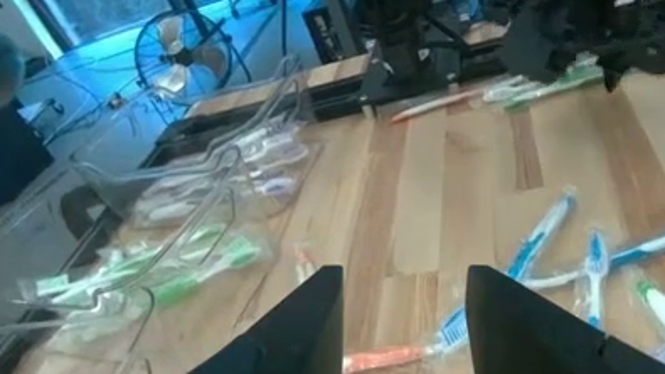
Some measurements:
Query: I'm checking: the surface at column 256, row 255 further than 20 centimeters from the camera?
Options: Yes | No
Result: Yes
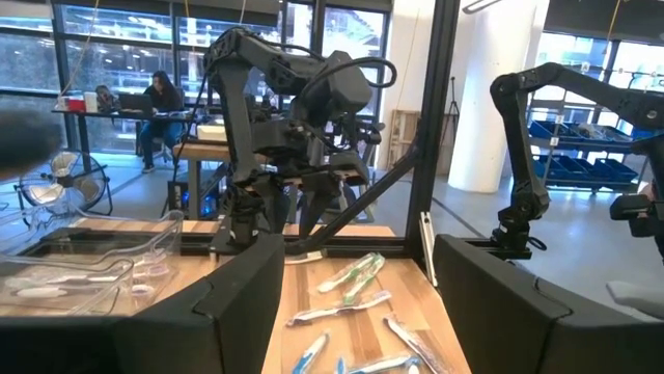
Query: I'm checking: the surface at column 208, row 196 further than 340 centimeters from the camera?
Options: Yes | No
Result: No
